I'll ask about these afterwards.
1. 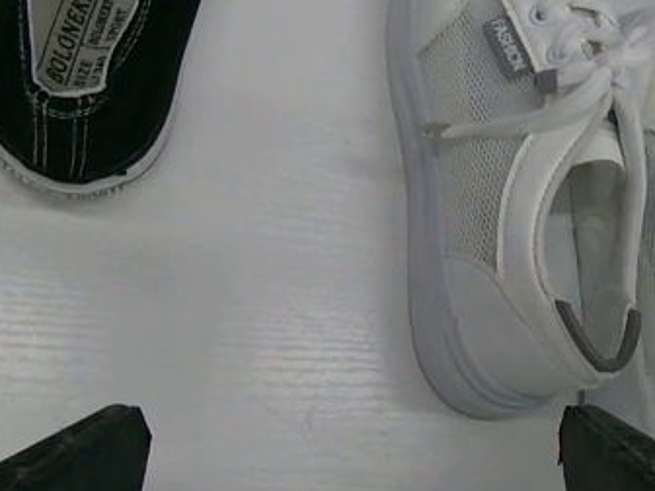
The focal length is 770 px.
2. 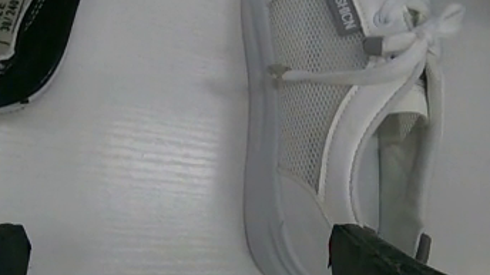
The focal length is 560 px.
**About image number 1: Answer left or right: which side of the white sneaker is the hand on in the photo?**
Left

